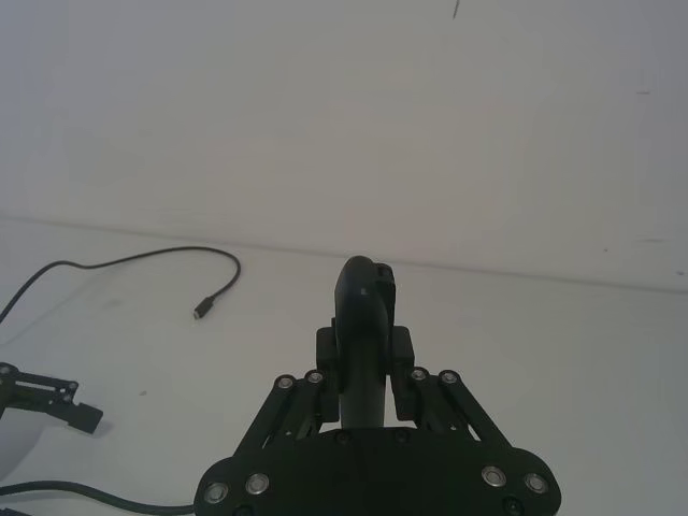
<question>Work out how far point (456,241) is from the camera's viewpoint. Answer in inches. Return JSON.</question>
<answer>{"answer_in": 23.3}</answer>
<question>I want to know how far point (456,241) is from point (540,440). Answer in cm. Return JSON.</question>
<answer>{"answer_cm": 29.1}</answer>
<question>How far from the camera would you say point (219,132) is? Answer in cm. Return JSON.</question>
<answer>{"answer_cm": 57.1}</answer>
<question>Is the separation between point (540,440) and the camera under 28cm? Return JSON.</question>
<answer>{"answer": false}</answer>
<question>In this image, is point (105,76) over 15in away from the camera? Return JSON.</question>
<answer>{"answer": true}</answer>
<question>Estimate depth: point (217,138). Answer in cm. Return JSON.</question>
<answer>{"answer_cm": 57.5}</answer>
